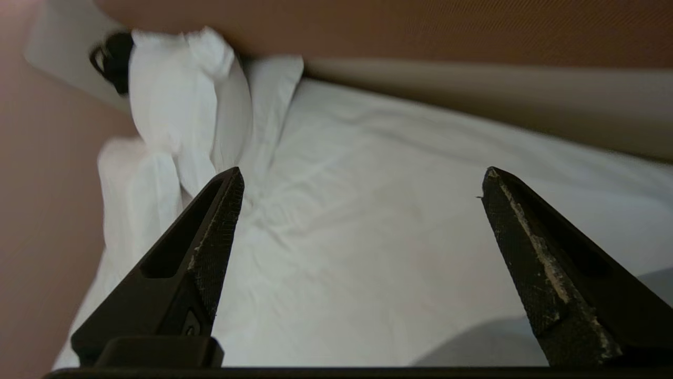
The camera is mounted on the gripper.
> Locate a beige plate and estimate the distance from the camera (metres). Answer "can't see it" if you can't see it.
can't see it
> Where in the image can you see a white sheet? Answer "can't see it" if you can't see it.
(367, 237)
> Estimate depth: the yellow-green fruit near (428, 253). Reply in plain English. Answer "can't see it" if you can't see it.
can't see it
